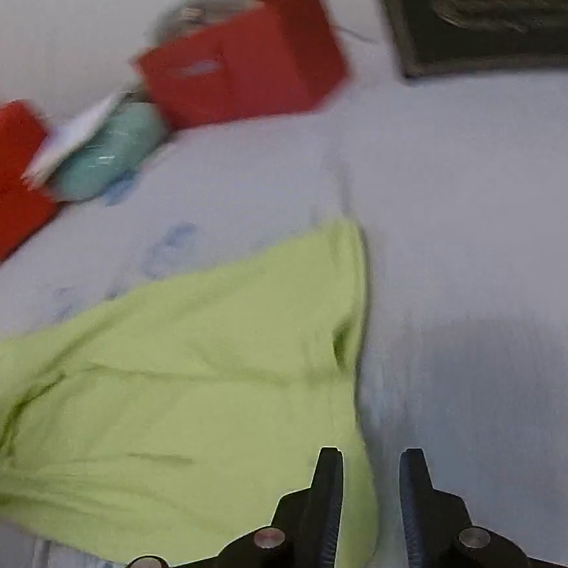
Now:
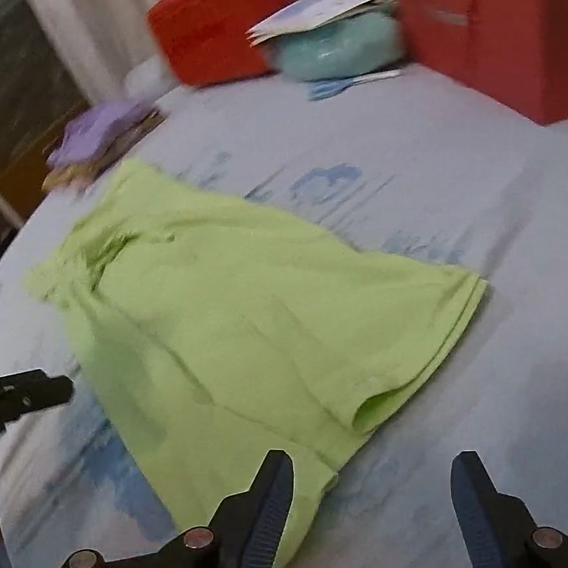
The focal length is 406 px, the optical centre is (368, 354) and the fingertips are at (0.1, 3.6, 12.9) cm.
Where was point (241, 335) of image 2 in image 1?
[183, 392]
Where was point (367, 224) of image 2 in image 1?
[232, 250]
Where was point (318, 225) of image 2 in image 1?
[191, 272]
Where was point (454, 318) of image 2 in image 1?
[354, 255]
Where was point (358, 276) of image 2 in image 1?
[255, 281]
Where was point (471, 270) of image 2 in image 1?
[337, 217]
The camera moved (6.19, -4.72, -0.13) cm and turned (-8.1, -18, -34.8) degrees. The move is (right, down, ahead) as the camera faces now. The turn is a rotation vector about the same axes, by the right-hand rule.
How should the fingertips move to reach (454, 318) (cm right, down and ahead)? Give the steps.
Match in image 1: (354, 255)
Lens distortion: small
Corrected for the turn = (354, 255) rotated by (8.1, 18, 34.8) degrees = (565, 238)
Disparity in x = 565 - 454 = 111 px
Pixels from centre = 565 - 368 = 197 px
Depth = (focal length · move right - pixels from centre · move ahead) / disparity = (406 · 6.19 - 197 · (-0.13)) / 111 = (2513.14 - (-25.61)) / 111 = 2538.75 / 111 = 22.9 cm
Right of the camera ≈ 5.0 cm
Down from the camera ≈ -2.1 cm
From the fingertips = (right, down, depth) - fingertips = (5.0, -2.1, 22.9) - (0.1, 3.6, 12.9) = (4.9, -5.7, 10.0) cm
Is that point where the fingertips would close? no
